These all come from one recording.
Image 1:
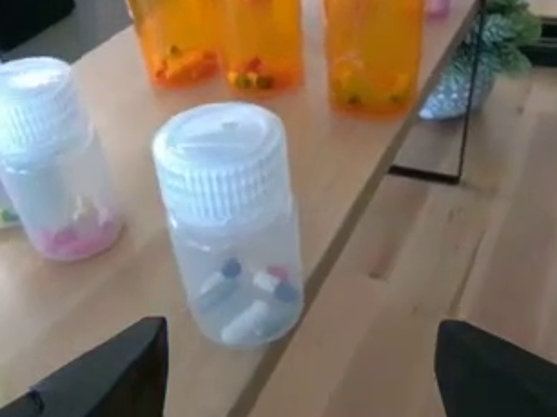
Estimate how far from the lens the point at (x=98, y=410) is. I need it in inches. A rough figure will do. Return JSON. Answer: {"result_in": 3}
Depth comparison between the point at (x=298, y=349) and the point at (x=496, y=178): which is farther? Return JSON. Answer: {"result": "point at (x=496, y=178)"}
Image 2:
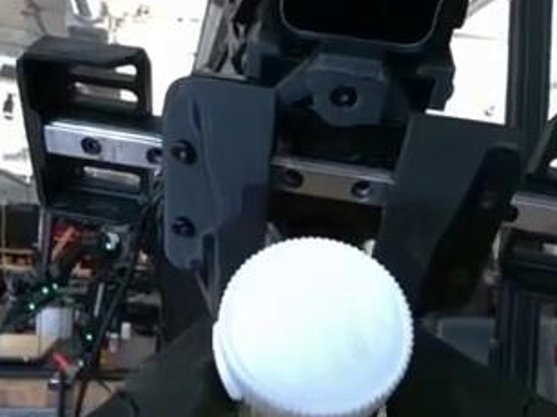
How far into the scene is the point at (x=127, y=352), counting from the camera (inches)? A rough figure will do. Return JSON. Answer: {"result_in": 78}
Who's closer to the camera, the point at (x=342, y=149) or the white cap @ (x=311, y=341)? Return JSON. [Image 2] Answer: {"result": "white cap @ (x=311, y=341)"}
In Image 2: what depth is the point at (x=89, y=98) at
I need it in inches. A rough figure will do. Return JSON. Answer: {"result_in": 7}
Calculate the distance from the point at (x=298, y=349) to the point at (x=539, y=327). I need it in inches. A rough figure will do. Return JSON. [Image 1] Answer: {"result_in": 6}
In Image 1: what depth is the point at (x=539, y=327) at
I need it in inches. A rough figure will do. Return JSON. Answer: {"result_in": 13}
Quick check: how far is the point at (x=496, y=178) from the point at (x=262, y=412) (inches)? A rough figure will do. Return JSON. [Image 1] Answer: {"result_in": 10}
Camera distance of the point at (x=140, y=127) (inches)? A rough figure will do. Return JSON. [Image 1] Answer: {"result_in": 11}
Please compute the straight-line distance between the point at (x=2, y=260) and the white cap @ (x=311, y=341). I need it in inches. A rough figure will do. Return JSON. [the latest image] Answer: {"result_in": 224}
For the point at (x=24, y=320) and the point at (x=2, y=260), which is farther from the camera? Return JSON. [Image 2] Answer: {"result": "point at (x=2, y=260)"}
